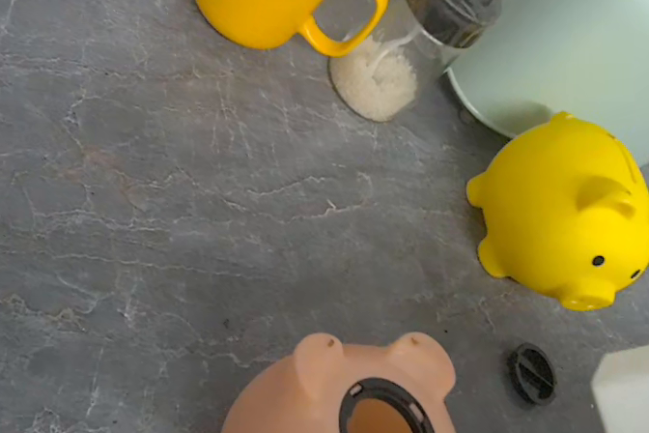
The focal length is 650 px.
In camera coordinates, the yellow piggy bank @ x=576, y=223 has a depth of 39.6 cm.
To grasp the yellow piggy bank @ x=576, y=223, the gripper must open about 11.1 cm.
